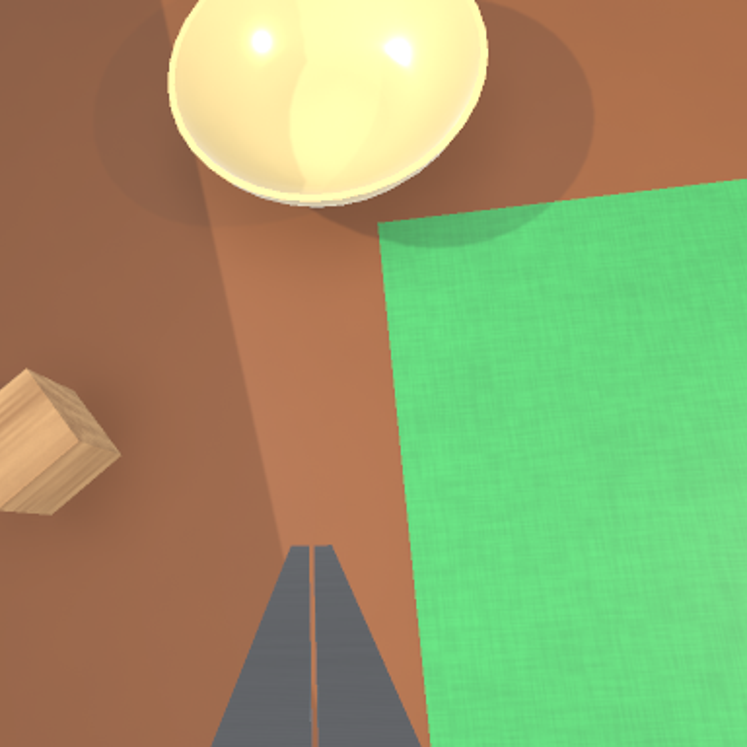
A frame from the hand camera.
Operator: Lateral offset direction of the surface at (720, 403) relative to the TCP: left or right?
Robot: right
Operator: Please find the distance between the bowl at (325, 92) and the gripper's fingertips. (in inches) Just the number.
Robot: 10.0
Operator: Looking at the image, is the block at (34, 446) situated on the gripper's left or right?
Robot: left
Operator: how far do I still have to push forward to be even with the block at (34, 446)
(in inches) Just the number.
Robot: 4.7
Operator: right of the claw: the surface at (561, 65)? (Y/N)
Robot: Y
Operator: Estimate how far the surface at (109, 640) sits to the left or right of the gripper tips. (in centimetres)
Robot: 8.0 left
